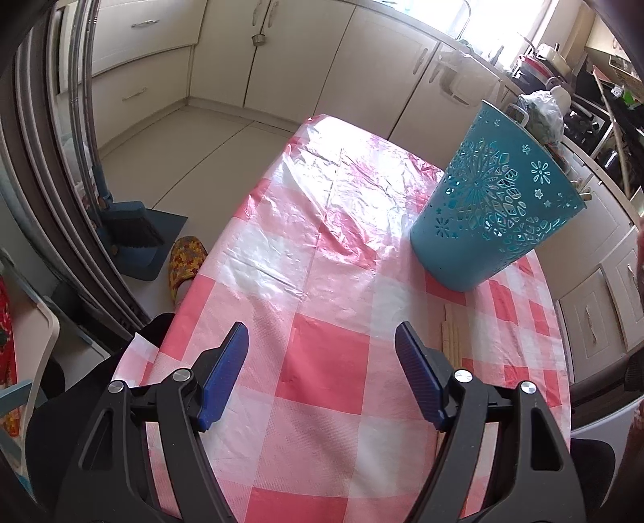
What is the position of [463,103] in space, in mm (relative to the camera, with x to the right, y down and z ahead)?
(618, -682, 775)

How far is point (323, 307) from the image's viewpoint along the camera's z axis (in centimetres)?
16.6

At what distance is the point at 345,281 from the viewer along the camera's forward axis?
185mm

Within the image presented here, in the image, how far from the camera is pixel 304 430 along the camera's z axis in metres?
0.114

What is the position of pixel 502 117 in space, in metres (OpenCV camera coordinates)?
(0.128, -0.101, 0.115)

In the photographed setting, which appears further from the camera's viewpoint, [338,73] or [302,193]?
[338,73]

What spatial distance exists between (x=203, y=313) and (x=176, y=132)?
1176 mm

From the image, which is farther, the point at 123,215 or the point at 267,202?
the point at 123,215

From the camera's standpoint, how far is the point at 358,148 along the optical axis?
1.052ft

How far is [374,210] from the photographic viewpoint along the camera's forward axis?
249 millimetres

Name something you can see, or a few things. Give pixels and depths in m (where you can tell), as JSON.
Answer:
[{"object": "pink checked tablecloth", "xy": [322, 262], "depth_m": 0.189}, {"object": "patterned slipper", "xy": [185, 258], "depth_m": 0.510}, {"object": "basket", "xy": [489, 201], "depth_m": 0.150}, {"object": "lifted chopstick", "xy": [618, 137]}]

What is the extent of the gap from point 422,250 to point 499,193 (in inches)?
3.85

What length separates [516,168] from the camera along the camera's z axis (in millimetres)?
121

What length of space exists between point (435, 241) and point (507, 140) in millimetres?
114

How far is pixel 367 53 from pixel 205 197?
2.844ft

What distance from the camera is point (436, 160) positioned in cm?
102.6

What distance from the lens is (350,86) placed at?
0.881 m
